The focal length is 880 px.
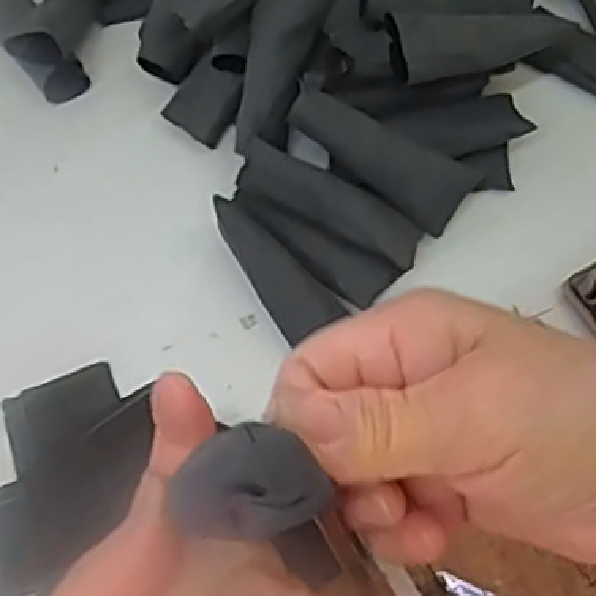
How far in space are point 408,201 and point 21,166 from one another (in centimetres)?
23.5

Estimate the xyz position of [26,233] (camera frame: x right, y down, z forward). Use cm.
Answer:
(-15.2, -3.8, 52.4)

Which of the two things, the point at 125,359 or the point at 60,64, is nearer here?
the point at 125,359

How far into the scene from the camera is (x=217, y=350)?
477 mm

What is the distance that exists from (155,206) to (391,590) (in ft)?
0.834

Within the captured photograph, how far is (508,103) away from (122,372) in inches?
10.34

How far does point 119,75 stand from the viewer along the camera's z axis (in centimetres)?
56.8

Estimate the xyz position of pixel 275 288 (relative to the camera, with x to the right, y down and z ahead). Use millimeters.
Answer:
(-11, -5, 470)

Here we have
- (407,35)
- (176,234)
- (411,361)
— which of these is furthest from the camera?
(176,234)

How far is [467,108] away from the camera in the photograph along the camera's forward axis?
0.499 meters

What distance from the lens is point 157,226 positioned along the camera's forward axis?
20.51 inches

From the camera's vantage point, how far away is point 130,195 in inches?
20.95

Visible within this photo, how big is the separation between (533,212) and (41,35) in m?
0.307

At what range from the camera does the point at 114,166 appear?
0.542 m

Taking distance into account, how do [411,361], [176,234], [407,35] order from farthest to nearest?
[176,234] → [407,35] → [411,361]

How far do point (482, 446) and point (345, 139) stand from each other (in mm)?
294

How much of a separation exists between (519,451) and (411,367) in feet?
0.121

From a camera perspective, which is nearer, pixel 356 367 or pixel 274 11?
pixel 356 367

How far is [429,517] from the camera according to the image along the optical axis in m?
0.239

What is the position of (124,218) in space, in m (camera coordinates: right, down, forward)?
(-0.099, -0.046, 0.525)

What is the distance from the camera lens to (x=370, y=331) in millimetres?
229

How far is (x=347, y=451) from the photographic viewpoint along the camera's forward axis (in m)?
0.212
